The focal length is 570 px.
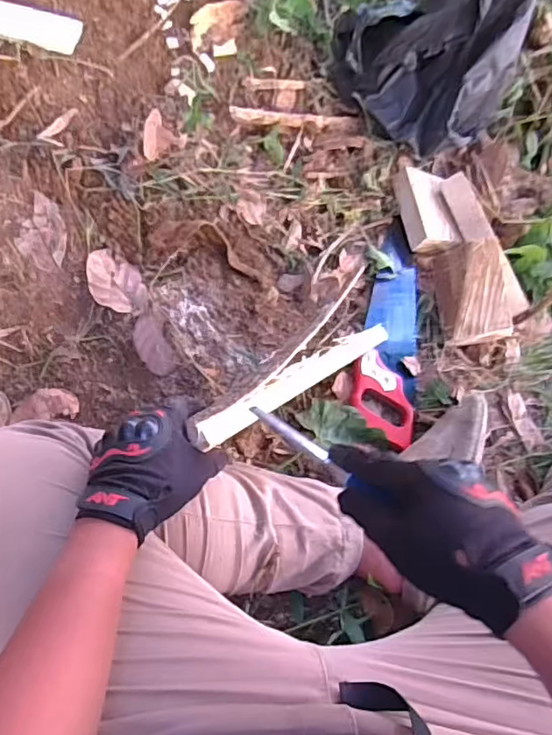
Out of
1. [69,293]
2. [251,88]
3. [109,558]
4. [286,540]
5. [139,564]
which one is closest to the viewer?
[109,558]

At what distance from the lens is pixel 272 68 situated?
964mm

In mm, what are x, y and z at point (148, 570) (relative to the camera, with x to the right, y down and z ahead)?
(-112, 179, 469)

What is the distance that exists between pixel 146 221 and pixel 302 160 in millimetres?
284

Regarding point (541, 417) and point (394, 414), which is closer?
point (394, 414)

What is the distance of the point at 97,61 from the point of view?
0.873 meters

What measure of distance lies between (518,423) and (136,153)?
0.658 m

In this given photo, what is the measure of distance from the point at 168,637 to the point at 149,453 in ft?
0.512

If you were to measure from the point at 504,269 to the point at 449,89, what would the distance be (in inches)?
11.33

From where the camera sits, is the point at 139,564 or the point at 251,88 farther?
the point at 251,88

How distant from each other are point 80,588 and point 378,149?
84.3cm

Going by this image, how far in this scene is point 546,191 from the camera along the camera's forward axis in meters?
1.037

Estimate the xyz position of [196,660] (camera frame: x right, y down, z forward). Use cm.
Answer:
(-6.7, 24.7, 44.1)

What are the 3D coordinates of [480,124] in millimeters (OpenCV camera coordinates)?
(311, -364, 991)

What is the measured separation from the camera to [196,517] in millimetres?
530

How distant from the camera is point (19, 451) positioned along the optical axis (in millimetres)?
490

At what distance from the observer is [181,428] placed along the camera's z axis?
50.3 cm

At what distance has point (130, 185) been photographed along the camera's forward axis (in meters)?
0.811

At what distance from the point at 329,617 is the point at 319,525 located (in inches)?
4.52

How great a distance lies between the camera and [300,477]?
2.232 ft

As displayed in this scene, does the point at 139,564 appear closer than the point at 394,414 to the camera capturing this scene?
Yes

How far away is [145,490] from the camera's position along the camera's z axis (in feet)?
1.463

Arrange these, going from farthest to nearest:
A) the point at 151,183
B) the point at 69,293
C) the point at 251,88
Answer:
the point at 251,88, the point at 151,183, the point at 69,293
